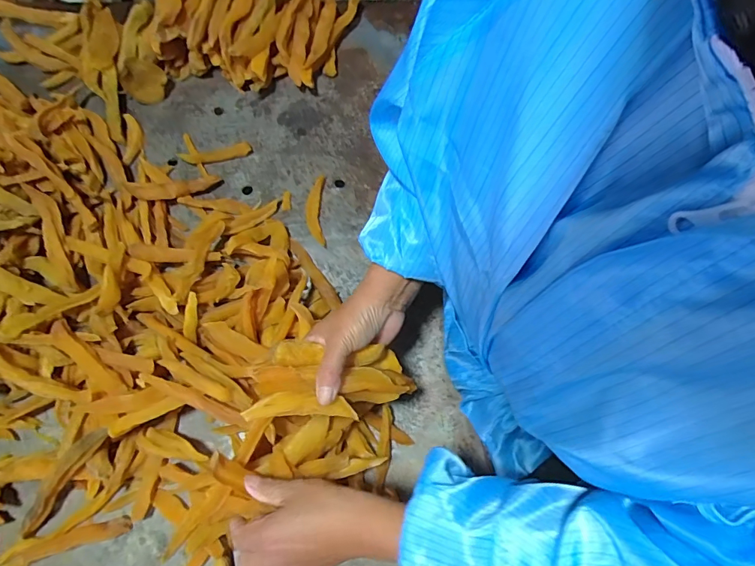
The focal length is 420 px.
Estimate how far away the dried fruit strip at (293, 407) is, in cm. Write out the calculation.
Edges: (241, 414), (356, 413)
Physical size ≈ 10.1 cm
Apparent size = sqrt((356 - 241)^2 + (414 - 413)^2) = 115 px
Depth = focal length * physical size / apparent size = 420 * 10.1 / 115 = 36.9 cm
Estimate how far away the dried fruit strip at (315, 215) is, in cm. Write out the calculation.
Edges: (320, 176), (320, 245)
Physical size ≈ 9.4 cm
Apparent size = 245 - 176 = 69 px
Depth = focal length * physical size / apparent size = 420 * 9.4 / 69 = 57.2 cm
